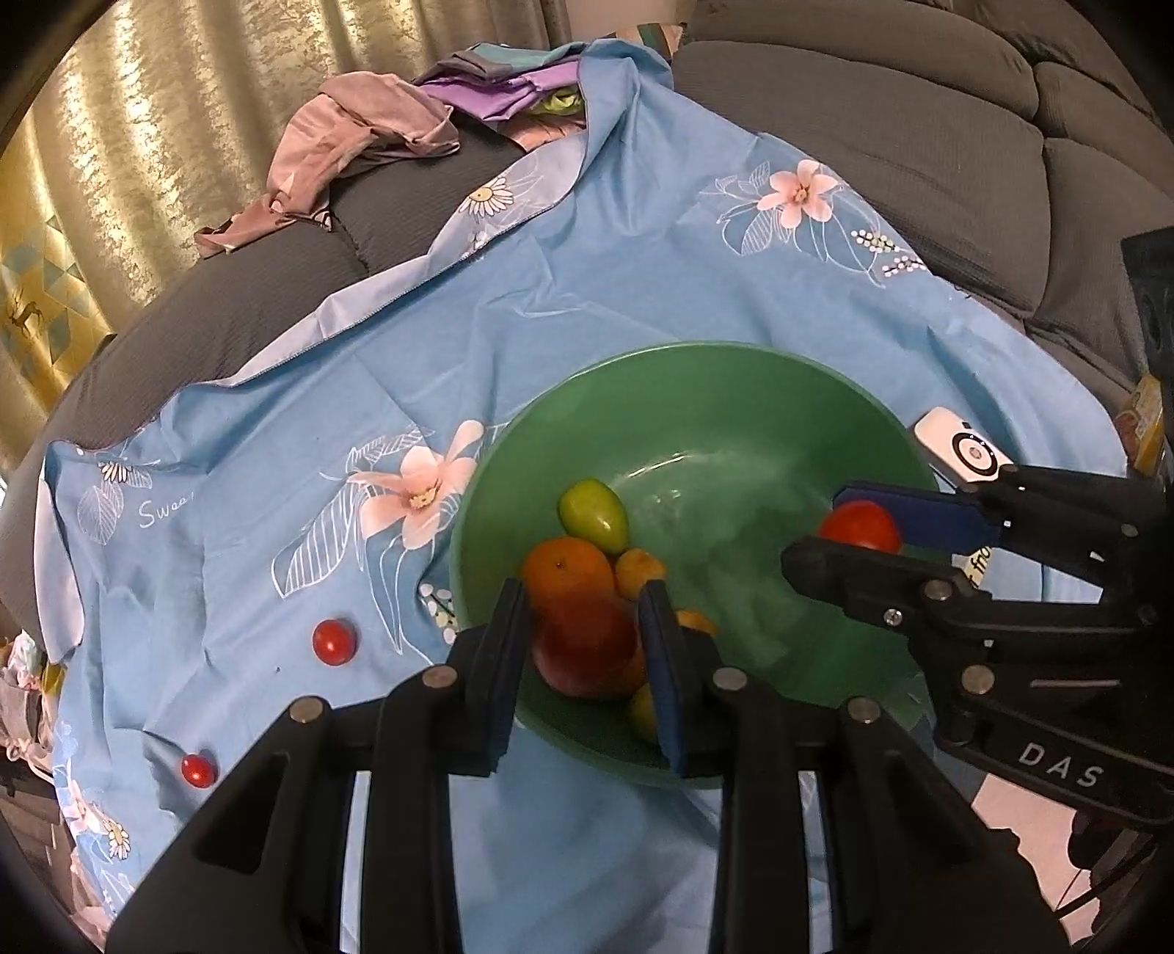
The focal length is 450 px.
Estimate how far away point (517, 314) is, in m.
0.41
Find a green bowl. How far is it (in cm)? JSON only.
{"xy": [727, 448], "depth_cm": 25.5}
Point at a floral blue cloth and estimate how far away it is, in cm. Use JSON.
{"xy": [287, 494], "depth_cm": 32.4}
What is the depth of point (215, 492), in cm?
35.8
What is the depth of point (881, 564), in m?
0.09
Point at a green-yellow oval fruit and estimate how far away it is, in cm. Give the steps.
Position in the image: (593, 514)
Endpoints: (561, 496), (627, 529)
Size in pixels = √((627 − 561)² + (529 − 496)²) = 74 px
True size ≈ 3.9 cm
Distance = focal length × true size / size in pixels = 450 × 3.9 / 74 = 23.7 cm
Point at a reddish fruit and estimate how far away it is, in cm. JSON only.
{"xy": [858, 521], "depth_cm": 11.5}
